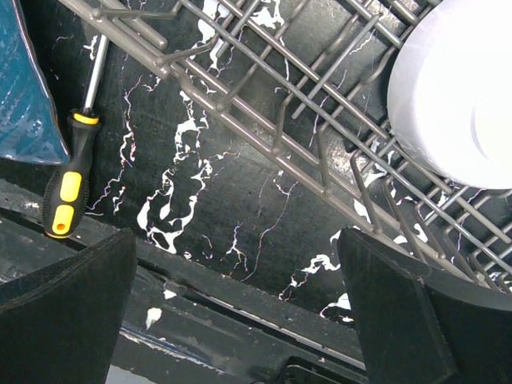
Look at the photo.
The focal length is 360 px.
If a pan meant to centre the screwdriver at x=64, y=204 went the wrong way, which edge of the view would the screwdriver at x=64, y=204 drift toward, left or right? left
When adding a border on one side to centre the white bowl at x=490, y=98, which side gets the border, left or right? right
To reach the screwdriver at x=64, y=204 from the image centre, should the gripper move towards or away from the image's left edge? towards
If you pull the white bowl at x=490, y=98 toward the centre of the photo, on which side of it are you, right or left? left
